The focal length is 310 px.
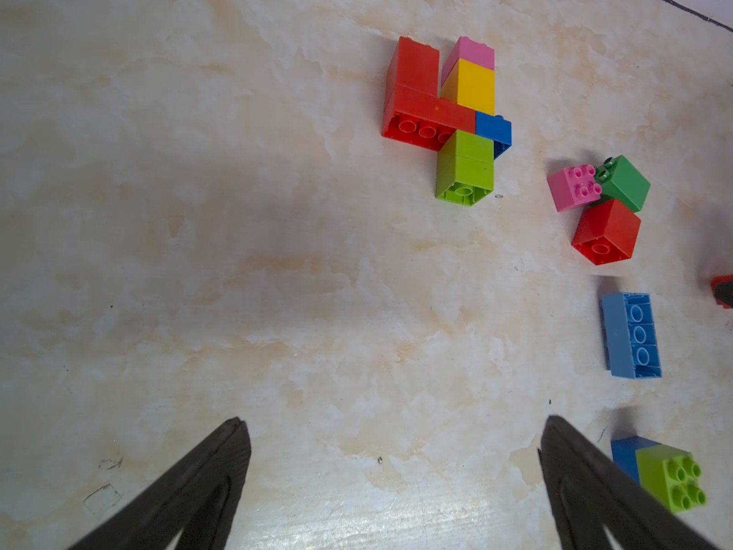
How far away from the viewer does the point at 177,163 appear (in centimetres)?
19.8

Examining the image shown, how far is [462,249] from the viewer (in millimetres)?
235

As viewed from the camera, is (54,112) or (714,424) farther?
(714,424)

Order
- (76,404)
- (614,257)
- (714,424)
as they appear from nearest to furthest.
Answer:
(76,404), (614,257), (714,424)

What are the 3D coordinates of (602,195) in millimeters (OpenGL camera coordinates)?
(212, 67, -257)

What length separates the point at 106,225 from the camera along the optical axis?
0.607 feet

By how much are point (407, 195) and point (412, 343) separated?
4.05 inches

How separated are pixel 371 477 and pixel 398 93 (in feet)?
0.772

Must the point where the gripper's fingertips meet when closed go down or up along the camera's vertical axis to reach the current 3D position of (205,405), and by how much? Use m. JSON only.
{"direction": "down", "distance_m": 0.021}

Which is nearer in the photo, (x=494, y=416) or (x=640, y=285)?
(x=494, y=416)

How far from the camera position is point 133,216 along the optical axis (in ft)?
0.618

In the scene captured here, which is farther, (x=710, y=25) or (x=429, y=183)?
(x=710, y=25)

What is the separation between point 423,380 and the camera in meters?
0.213

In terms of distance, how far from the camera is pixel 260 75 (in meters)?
0.218

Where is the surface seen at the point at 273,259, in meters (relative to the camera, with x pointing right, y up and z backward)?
(-0.058, 0.010, -0.202)

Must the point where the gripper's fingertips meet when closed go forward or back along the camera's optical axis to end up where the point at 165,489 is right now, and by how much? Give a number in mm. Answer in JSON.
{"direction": "back", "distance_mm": 26}

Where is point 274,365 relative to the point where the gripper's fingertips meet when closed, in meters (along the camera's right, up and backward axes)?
(-0.062, -0.004, -0.097)

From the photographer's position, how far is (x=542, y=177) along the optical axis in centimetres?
26.6

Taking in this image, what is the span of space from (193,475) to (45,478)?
151 millimetres

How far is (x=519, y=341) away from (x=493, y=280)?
4.9cm

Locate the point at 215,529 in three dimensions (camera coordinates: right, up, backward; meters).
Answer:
(-0.039, -0.062, -0.086)

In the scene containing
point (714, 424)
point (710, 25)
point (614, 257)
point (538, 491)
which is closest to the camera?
point (538, 491)

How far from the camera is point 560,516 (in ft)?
0.278

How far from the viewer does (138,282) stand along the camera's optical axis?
18.4 cm

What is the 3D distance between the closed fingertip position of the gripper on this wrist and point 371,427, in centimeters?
11.3

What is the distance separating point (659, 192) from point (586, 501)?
1.204ft

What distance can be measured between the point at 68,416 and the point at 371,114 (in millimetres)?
246
